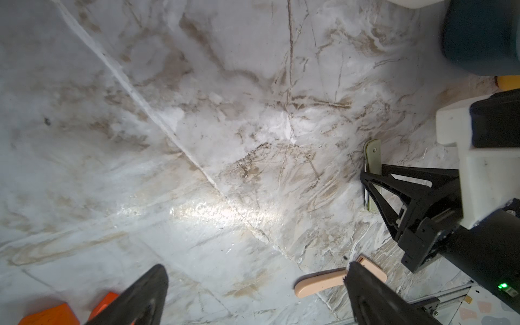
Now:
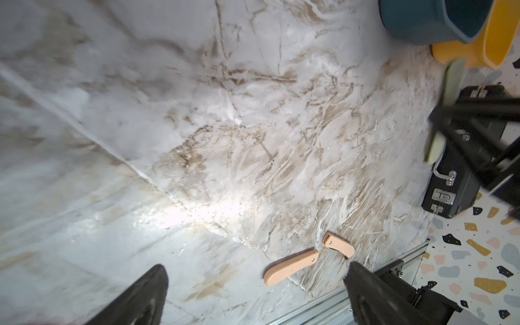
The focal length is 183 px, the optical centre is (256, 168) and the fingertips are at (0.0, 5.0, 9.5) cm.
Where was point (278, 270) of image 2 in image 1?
[309, 284]
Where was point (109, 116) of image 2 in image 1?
[195, 130]
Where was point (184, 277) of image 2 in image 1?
[227, 274]
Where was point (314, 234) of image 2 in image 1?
[347, 254]
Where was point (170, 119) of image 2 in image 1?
[239, 135]
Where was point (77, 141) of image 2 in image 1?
[170, 149]
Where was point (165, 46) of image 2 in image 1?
[245, 76]
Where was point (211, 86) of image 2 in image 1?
[276, 109]
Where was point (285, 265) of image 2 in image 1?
[316, 280]
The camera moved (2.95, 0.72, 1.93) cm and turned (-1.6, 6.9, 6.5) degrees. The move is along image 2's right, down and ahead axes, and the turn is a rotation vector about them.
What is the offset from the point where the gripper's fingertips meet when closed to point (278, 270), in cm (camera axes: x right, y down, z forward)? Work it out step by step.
In image 1: (309, 284)
Lens distortion: small
With the camera's turn undone = (309, 284) rotated by (1.6, -6.9, -6.5) degrees = (297, 268)
Shift in x = 297 - 278 = 19 px
Pixels from centre = 297 - 256 = 41 px
Depth = (focal length * move right - pixels from centre * move ahead) / shift = (183 * 2.95 - 41 * 1.93) / 19 = (539.85 - 79.13) / 19 = 460.72 / 19 = 24.2 cm
Right of the camera ~ 2.9 cm
Down from the camera ~ 12.6 cm
Offset = (right, down, depth) - fingertips = (2.9, 12.6, 24.2) - (0.0, 5.0, 9.5) = (2.9, 7.6, 14.7) cm
Would closing now pinch that exact spot? no
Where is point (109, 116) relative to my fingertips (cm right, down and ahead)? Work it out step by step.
In image 1: (195, 130)
Lens distortion: small
With the camera's turn undone = (195, 130) rotated by (1.6, -6.9, -6.5) degrees = (164, 131)
Shift in x = 164 - 109 = 55 px
Pixels from centre = 164 - 256 = -92 px
Depth = (focal length * move right - pixels from centre * move ahead) / shift = (183 * 2.95 - (-92) * 1.93) / 55 = (539.85 - (-177.56)) / 55 = 717.41 / 55 = 13.0 cm
Right of the camera ~ -10.4 cm
Down from the camera ~ -3.5 cm
Offset = (right, down, depth) - fingertips = (-10.4, -3.5, 13.0) - (0.0, 5.0, 9.5) = (-10.4, -8.5, 3.5) cm
Would closing now pinch that exact spot? no
